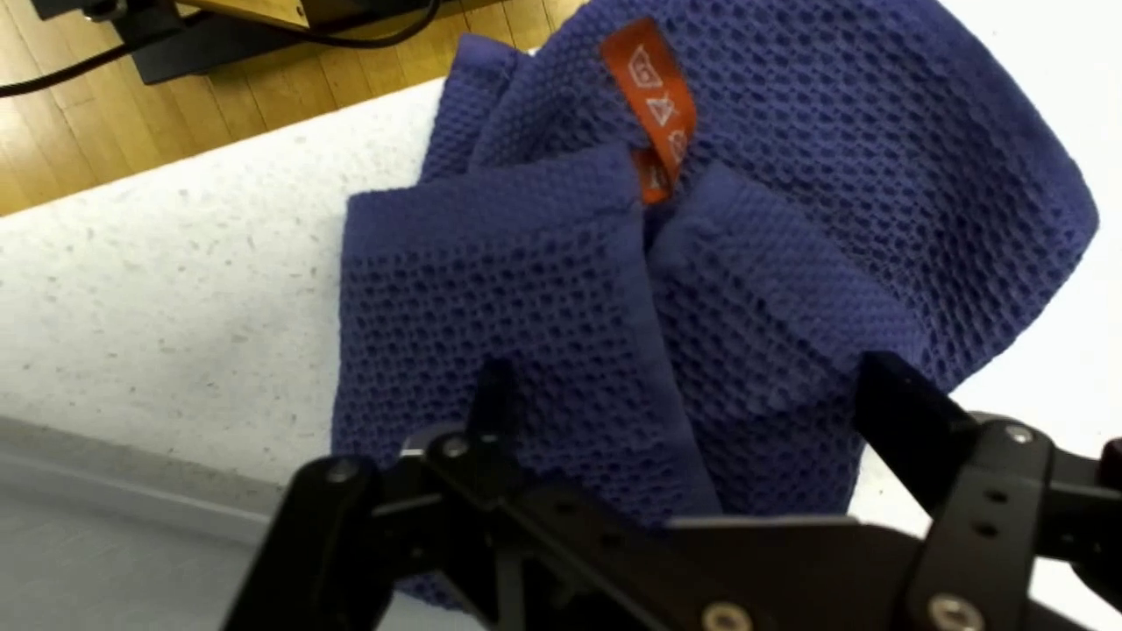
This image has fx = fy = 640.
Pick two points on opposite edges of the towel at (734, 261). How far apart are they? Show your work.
Actual size ~ 19.6 cm
Edges: (341, 261), (1079, 261)
Size in pixels = 1079 - 341 = 738 px
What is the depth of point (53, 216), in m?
0.19
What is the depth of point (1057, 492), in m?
0.10
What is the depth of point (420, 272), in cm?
15.5
